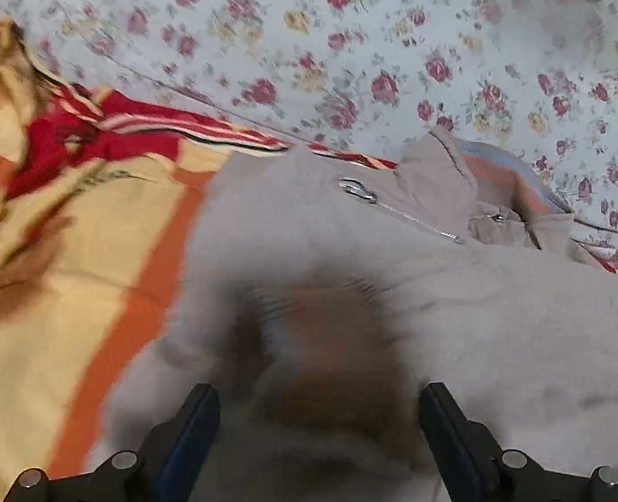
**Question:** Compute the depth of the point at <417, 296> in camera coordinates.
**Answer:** Around 20.3 cm.

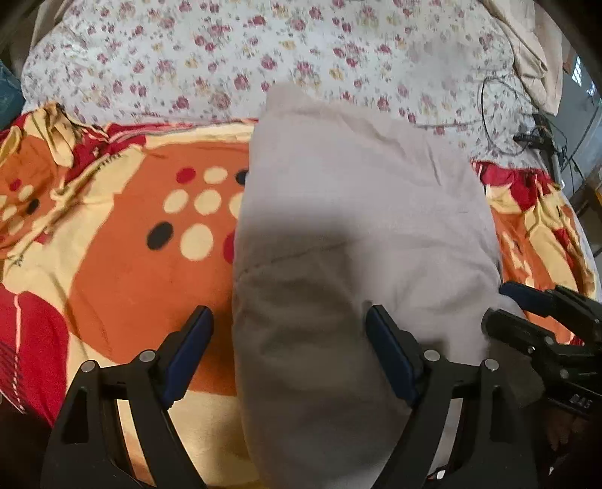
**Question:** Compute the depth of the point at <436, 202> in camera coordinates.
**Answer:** Around 15.8 cm.

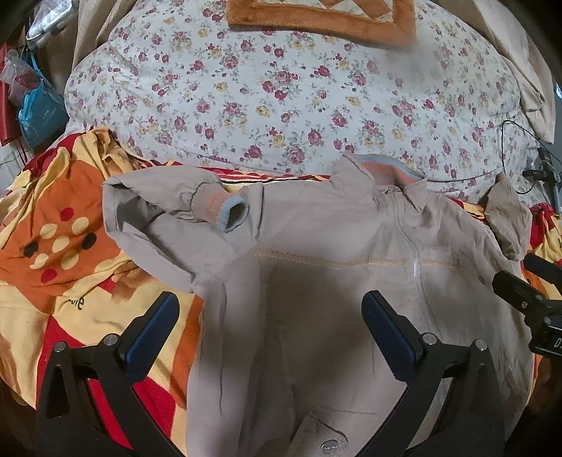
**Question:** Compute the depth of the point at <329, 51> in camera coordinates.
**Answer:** Around 30.4 cm.

